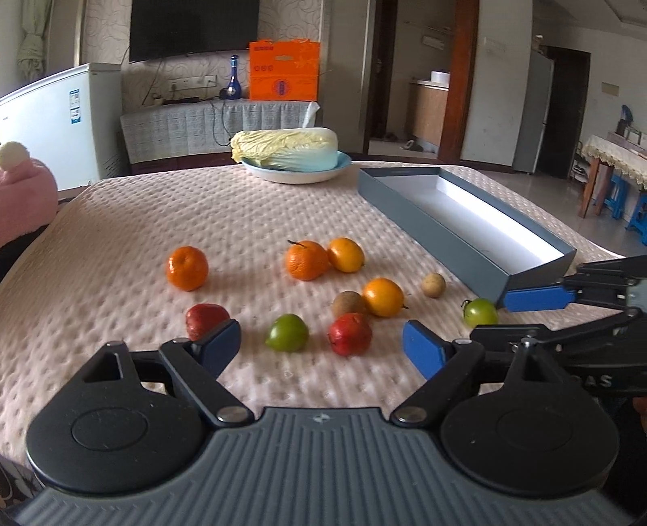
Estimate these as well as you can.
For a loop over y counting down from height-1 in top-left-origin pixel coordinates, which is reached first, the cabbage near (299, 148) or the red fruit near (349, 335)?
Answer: the red fruit
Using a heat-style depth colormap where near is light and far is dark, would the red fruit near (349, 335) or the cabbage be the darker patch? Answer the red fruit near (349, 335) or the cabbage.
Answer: the cabbage
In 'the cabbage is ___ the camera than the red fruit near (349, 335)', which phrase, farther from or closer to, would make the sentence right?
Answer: farther from
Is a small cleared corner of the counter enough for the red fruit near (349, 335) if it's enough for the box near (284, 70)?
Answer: yes
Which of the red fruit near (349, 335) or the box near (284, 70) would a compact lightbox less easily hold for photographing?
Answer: the box
